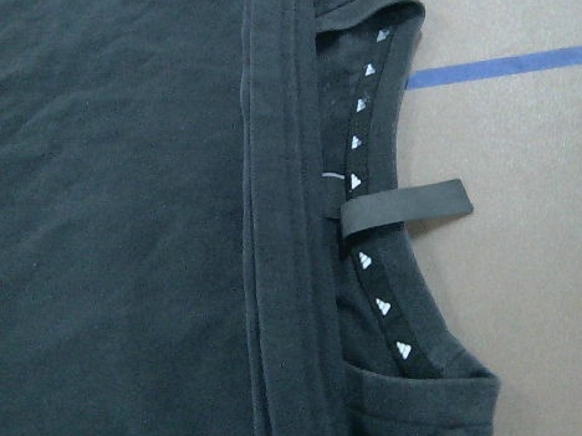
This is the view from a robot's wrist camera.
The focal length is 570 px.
(1) Would you say the spot at pixel x=352, y=117 lies more than 17 in from where the camera is? Write 1 for yes and 0 for no.
Solution: 0
(2) What distance is the spot at pixel x=408, y=287 from the camera at?
Solution: 8.9 in.
(3) i need the depth for the spot at pixel x=138, y=298
Solution: 9.8 in.
(4) Quick one: depth of the spot at pixel x=194, y=201?
Solution: 10.4 in.
(5) Let me check the distance from the spot at pixel x=194, y=201 to the spot at pixel x=174, y=240.
Solution: 0.8 in.
(6) What's the z-distance of the spot at pixel x=322, y=16 from the camera?
Solution: 11.6 in.
(7) How far from the spot at pixel x=225, y=168 is the spot at pixel x=138, y=298?
Solution: 2.8 in.
